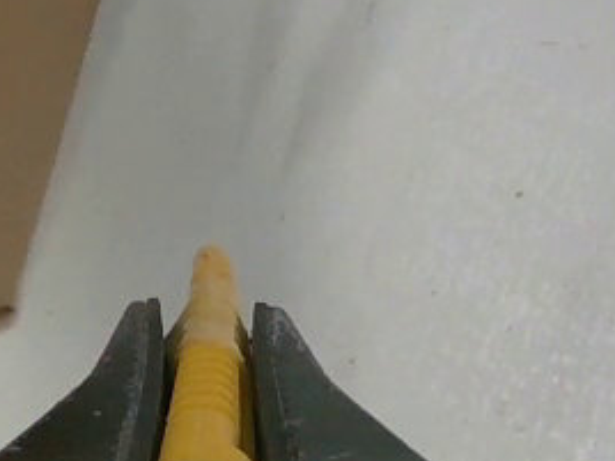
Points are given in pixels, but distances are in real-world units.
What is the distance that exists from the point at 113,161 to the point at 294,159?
5.0cm

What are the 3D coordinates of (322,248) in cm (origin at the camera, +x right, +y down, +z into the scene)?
(0.4, 0.5, 24.1)

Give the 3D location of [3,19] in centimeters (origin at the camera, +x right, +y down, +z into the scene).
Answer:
(-6.5, -4.5, 18.7)

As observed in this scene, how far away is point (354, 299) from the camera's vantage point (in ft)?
0.79

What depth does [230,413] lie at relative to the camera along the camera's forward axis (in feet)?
0.33

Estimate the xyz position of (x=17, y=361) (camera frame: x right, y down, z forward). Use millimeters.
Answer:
(-82, 37, 248)

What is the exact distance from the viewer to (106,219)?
24.5cm

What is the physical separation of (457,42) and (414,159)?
3.2 centimetres

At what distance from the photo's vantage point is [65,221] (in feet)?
0.81

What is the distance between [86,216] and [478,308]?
10.8cm

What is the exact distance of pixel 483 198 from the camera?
237mm

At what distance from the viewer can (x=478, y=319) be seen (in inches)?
9.37

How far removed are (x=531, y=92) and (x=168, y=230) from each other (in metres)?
0.10

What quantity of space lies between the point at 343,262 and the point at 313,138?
3.4 cm

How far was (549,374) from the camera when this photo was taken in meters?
0.24

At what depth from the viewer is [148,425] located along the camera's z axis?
9.4 cm

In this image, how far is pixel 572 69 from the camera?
23.5cm

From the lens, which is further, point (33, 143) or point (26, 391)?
point (26, 391)

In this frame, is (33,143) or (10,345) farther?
(10,345)

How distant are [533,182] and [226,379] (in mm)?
147
